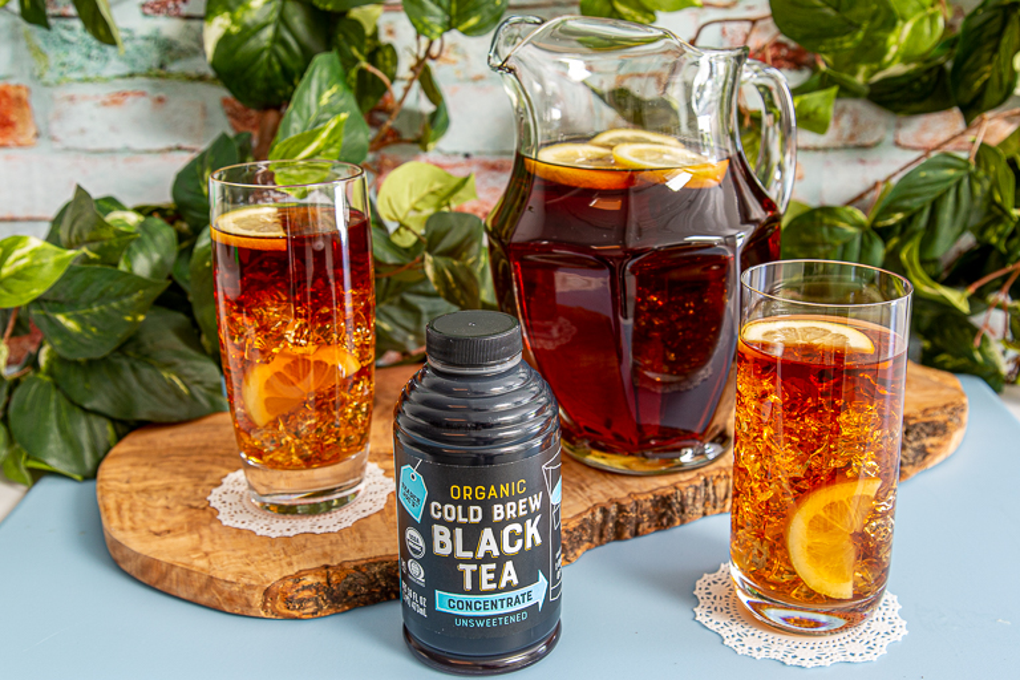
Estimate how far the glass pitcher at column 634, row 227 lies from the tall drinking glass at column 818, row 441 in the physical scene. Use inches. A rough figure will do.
6 in
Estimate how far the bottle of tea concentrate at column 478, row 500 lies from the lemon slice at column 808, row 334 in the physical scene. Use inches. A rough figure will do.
6 in
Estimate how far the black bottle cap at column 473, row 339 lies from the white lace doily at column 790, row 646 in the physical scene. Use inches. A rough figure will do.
8 in
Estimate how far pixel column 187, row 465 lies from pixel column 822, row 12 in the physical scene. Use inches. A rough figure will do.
19 in
